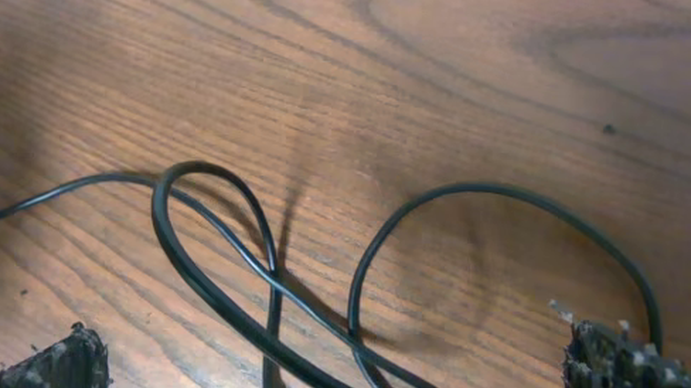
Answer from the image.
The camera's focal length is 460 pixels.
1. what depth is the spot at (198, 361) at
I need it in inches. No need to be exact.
About 9in from the camera.
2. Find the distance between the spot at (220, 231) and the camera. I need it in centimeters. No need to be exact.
Its depth is about 24cm.
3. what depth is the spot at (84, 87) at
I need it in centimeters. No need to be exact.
28cm, roughly.
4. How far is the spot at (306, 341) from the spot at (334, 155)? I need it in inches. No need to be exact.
About 4in.
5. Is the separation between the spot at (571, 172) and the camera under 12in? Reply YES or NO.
YES
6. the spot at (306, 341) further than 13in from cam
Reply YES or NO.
NO
